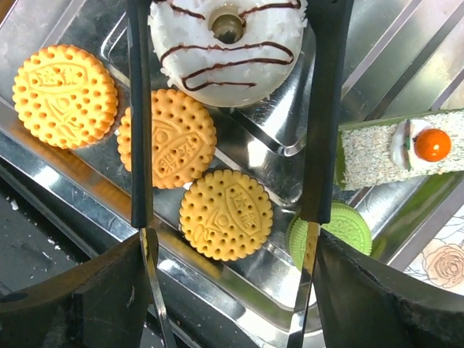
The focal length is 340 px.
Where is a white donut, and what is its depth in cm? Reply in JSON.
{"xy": [230, 75], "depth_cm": 13.8}
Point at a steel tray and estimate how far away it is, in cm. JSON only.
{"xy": [450, 54], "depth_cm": 17.4}
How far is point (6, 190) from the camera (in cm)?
18.0
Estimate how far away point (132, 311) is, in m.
0.114
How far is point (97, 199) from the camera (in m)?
0.171
